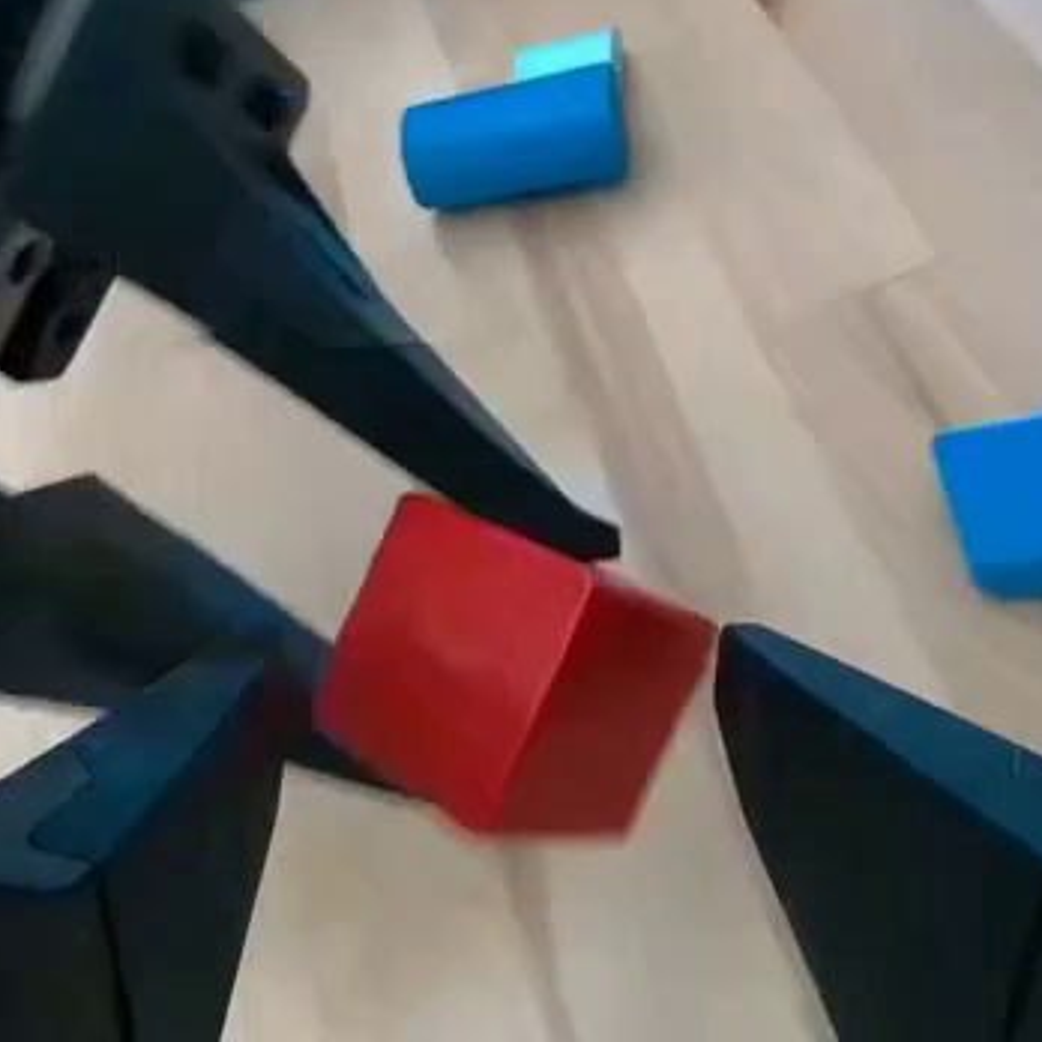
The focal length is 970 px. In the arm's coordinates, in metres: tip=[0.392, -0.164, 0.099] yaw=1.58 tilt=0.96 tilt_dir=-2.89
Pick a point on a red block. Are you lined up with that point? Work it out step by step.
Red block: at (504, 684)
Where the gripper would land if lowered vertically: (504, 681)
Gap right in the picture ≈ 0.004 m
Gap up in the picture ≈ -0.006 m
Picture right, in the arm's axes = (cos(yaw), sin(yaw)) = (cos(1.58), sin(1.58)) = (-0.009, 1.000)
Picture up, in the arm's axes = (-sin(yaw), cos(yaw)) = (-1.000, -0.009)
Move = gap right × picture right + gap up × picture up = 0.004 × (-0.009, 1.000) + (-0.006) × (-1.000, -0.009) = (0.006, 0.004) m
Goal = tip + move = (0.392, -0.164) + (0.006, 0.004) = (0.398, -0.160) m
Distance to move = √(0.006² + 0.004²) = 0.007 m
Lined up (within 0.02 m)? 0.007 < 0.02, so yes
